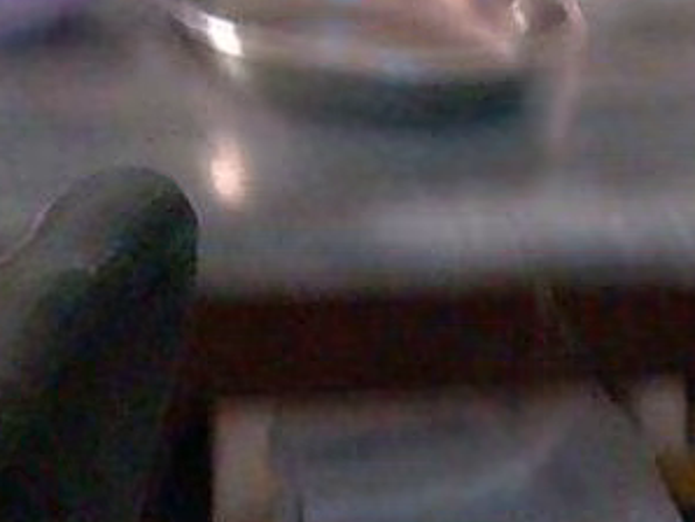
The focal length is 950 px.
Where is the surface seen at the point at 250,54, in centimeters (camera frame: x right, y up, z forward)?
(-2.9, 6.2, 28.3)

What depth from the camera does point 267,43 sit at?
280 millimetres

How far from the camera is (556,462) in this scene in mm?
819

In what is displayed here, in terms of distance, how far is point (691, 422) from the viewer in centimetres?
90.8

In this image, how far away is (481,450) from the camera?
2.687 feet

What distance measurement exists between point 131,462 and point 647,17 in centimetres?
40.8

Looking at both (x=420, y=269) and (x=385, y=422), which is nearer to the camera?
(x=420, y=269)

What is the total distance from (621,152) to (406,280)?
102mm

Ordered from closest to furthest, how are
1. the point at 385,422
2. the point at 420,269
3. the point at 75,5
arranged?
the point at 420,269
the point at 75,5
the point at 385,422

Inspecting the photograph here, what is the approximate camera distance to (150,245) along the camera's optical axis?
9.0 centimetres

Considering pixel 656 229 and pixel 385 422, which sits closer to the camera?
pixel 656 229

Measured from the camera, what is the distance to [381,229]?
264mm

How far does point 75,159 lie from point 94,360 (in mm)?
209

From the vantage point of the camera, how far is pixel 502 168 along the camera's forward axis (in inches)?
11.64

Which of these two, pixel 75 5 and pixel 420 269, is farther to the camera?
pixel 75 5

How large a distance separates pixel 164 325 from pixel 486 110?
236mm

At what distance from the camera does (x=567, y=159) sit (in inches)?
12.06

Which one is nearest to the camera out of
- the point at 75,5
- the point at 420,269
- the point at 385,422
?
the point at 420,269

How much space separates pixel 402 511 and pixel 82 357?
2.357 ft

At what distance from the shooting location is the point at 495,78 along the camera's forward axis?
29.5 cm

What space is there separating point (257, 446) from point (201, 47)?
1.940 feet

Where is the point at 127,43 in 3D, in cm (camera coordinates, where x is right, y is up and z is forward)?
(-7.8, 7.8, 33.8)

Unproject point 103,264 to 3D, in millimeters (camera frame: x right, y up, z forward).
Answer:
(-20, 0, 81)
